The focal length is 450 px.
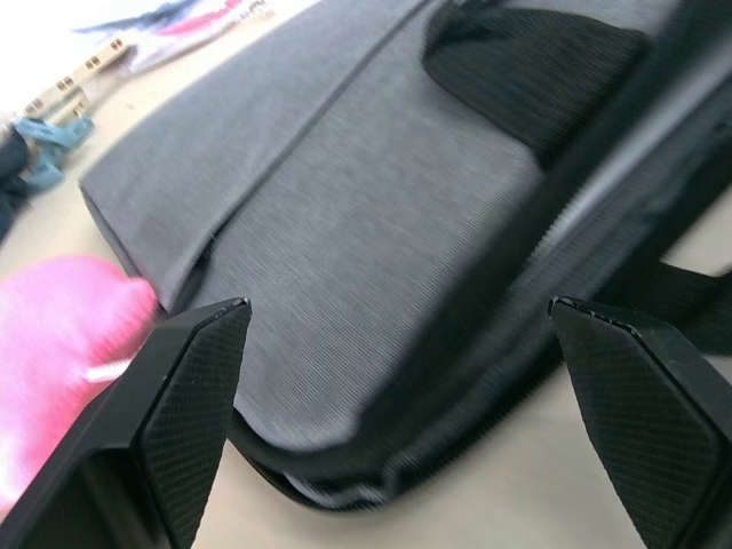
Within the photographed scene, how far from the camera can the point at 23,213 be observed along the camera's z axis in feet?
1.421

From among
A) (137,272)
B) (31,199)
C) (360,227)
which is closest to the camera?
(360,227)

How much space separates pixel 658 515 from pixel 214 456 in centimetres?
7.2

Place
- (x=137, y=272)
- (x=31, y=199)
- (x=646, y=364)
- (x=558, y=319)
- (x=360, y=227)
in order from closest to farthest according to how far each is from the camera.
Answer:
(x=646, y=364)
(x=558, y=319)
(x=360, y=227)
(x=137, y=272)
(x=31, y=199)

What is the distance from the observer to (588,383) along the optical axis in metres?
0.087

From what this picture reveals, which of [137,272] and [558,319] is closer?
[558,319]

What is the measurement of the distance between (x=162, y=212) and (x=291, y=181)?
0.069 m

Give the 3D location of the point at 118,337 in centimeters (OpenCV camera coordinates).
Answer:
(-9.9, 2.6, 17.8)

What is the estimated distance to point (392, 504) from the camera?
0.133m

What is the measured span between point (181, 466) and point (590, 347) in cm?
7.5

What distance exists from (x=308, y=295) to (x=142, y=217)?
0.362ft

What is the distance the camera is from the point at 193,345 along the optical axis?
7.1cm

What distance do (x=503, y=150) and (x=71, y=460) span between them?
0.120 meters

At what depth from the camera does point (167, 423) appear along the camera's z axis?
0.205 feet

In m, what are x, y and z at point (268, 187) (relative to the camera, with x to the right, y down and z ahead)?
(-0.037, -0.032, 0.171)

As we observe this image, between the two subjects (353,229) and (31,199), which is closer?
(353,229)

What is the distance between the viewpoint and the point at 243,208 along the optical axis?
0.173m

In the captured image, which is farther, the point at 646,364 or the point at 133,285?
the point at 133,285

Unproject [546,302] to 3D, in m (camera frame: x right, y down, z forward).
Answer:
(0.048, 0.008, 0.120)

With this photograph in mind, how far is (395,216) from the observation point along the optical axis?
136 millimetres

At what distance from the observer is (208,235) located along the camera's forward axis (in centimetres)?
17.2

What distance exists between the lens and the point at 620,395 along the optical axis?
0.076m

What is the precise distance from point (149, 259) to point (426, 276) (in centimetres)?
12.6
